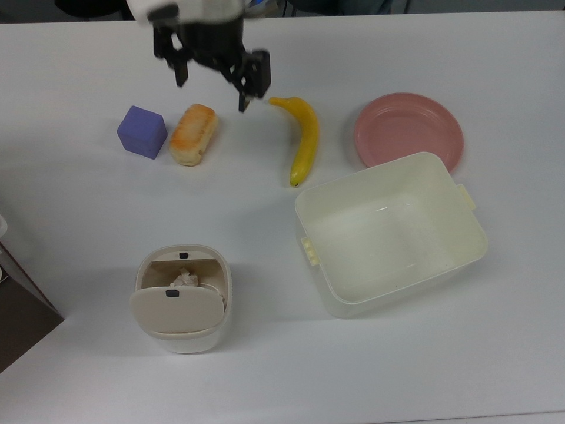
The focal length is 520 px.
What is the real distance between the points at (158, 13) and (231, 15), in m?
0.079
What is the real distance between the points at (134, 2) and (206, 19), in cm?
7.8
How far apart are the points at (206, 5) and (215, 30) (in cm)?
4.2
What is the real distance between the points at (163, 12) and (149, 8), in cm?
1.6
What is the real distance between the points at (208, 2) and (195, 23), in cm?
4.2
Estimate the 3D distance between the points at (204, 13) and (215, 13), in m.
0.011
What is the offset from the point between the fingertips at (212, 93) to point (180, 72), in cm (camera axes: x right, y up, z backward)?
-4.0, 2.4, 1.7
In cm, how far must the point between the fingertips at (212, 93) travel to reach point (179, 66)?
5.7
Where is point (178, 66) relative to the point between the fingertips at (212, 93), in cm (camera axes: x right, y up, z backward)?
-4.1, 2.9, 2.9
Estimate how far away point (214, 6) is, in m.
0.522
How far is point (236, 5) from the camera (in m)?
0.534
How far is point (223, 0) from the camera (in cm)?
51.9
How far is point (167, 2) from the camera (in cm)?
50.9
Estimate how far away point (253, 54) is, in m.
0.609
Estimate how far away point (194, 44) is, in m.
0.579
